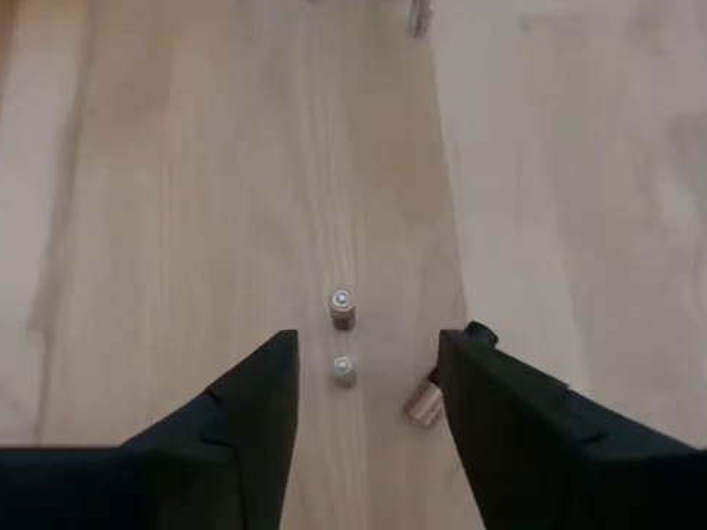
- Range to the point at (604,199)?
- Approximately 226 millimetres.
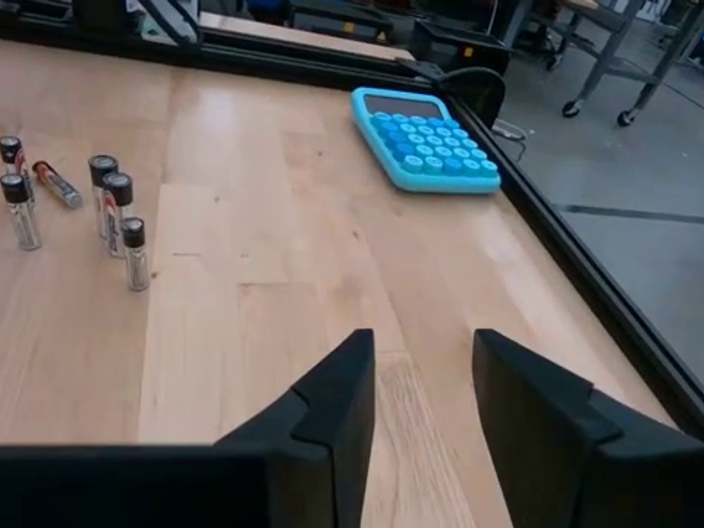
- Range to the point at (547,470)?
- Approximately 67 millimetres.
